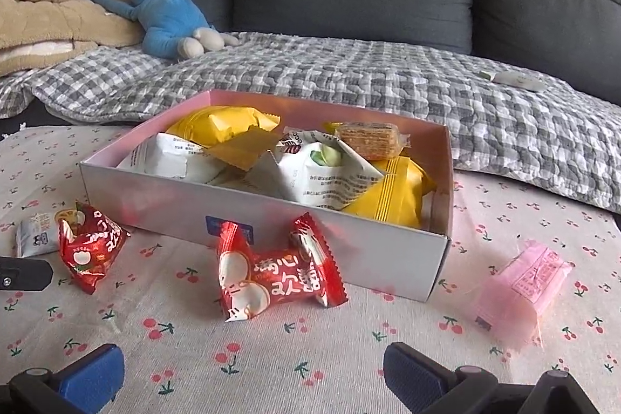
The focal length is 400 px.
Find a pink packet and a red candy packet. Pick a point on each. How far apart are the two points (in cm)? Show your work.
Pink packet: at (510, 306), depth ≈ 17.6 cm
Red candy packet: at (255, 282), depth ≈ 19.3 cm
Gap across the image ≈ 13.3 cm
Depth gap = 19.3 − 17.6 = 1.7 cm
Straight-line distance = √(gap across the image² + depth gap²) = √(13.3² + 1.7²) = 13.4 cm
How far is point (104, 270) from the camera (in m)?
0.236
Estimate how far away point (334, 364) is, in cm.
17.9
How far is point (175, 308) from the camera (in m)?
0.209
